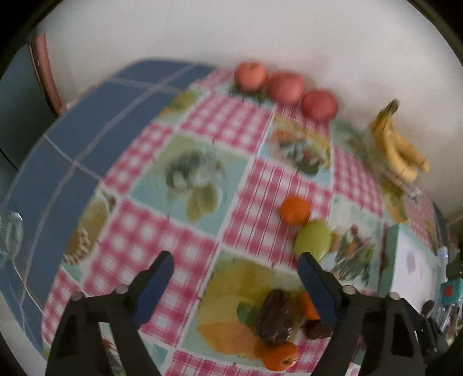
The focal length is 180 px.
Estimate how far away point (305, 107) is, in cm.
30.2
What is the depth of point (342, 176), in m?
0.255
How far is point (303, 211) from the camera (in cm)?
18.5
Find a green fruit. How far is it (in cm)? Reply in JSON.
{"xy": [314, 237], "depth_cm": 16.8}
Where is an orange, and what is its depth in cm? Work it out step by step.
Location: (295, 209)
Edge pixels: (279, 210), (310, 210)
Apparent size = 310 - 279 = 31 px
Real size ≈ 3.5 cm
Depth = focal length · real size / apparent size = 180 · 3.5 / 31 = 20.3 cm
